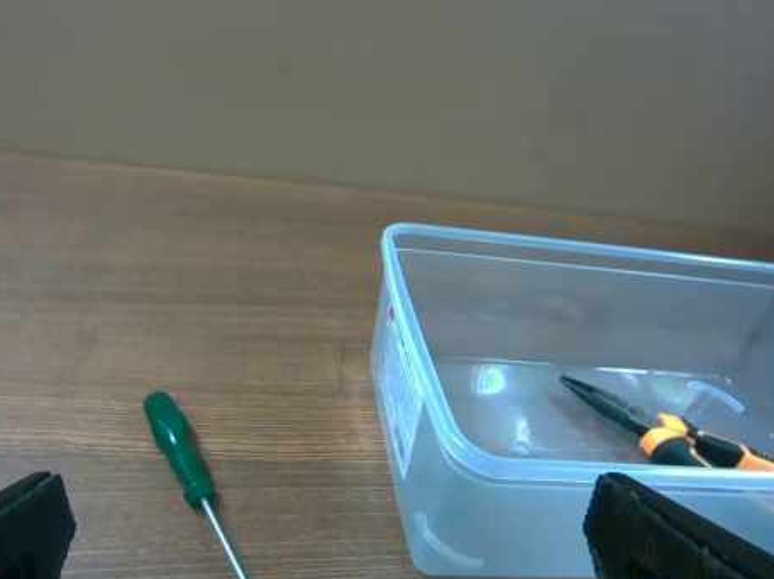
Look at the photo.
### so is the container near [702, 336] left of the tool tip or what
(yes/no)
No

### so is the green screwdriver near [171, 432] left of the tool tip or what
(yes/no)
Yes

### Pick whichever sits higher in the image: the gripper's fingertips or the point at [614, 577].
The gripper's fingertips are higher in the image.

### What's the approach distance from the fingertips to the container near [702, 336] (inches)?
That'd be 11.1 inches.

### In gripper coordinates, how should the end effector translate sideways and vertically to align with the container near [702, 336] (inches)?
Aligning the claw with the container near [702, 336] in the tool frame takes 10.7 inches right and 4.9 inches down.

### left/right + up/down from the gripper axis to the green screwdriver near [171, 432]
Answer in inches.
Move the gripper 3.3 inches left and 4.4 inches down.

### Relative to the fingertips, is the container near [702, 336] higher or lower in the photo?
The container near [702, 336] is higher in the photo.

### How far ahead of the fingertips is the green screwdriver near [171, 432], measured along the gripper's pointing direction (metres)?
Looks like 0.156 metres.

